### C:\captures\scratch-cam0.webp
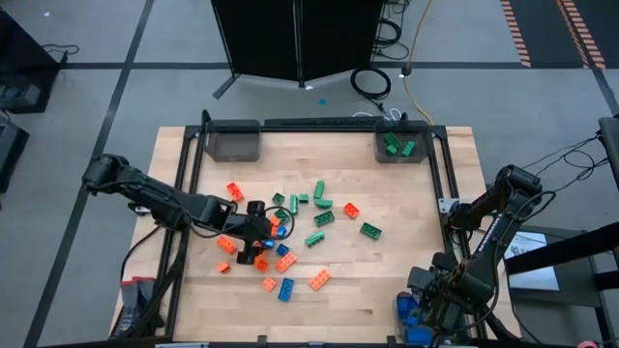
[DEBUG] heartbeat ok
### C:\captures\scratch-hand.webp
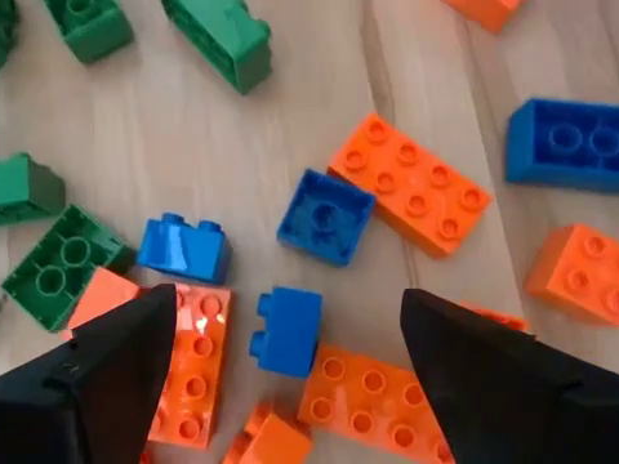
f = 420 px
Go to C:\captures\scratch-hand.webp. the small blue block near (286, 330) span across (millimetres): 21
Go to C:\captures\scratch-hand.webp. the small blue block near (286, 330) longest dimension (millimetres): 33
